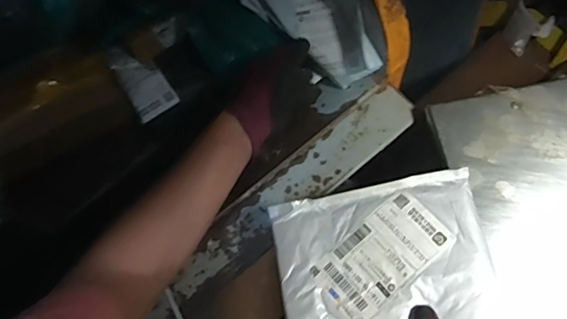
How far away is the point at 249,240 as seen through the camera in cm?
57.1

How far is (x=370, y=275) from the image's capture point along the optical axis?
1.515ft

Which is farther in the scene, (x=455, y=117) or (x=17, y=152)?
(x=17, y=152)

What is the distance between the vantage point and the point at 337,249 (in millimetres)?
478

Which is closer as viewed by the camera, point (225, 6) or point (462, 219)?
point (462, 219)

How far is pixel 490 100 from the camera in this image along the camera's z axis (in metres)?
0.574

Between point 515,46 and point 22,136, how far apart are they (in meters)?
1.429

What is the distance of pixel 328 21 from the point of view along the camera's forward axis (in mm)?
620

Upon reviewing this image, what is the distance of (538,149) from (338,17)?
28.7cm

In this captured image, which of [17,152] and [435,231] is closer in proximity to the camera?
[435,231]

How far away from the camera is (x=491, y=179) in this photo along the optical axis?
0.539 metres

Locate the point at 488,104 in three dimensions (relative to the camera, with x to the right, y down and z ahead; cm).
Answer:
(24.6, -6.6, 57.2)

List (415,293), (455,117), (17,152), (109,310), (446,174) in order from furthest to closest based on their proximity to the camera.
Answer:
(17,152) → (455,117) → (446,174) → (415,293) → (109,310)

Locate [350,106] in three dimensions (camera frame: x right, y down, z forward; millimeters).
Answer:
(86, -67, 620)

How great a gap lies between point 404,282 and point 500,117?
24.8 centimetres

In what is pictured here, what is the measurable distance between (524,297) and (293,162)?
301 mm

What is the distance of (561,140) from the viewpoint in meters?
0.548

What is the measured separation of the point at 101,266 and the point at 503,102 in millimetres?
469

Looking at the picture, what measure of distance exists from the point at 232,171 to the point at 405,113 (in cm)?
24.0

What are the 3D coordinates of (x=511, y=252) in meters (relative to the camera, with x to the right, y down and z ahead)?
(0.249, 0.101, 0.513)

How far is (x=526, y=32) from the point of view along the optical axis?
150.2 centimetres

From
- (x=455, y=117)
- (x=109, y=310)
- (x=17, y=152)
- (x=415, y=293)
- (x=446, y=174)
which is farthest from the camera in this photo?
(x=17, y=152)

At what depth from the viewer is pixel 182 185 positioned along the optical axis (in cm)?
48.1
